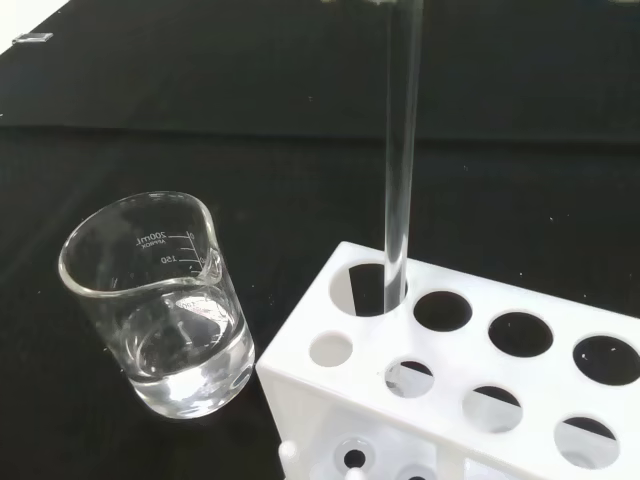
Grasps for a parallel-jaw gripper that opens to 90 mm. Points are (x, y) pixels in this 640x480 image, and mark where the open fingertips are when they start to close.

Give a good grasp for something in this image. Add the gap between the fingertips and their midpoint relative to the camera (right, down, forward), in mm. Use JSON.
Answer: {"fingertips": [[62, 327], [244, 244]], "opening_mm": 90, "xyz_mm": [-78, 20, 289]}

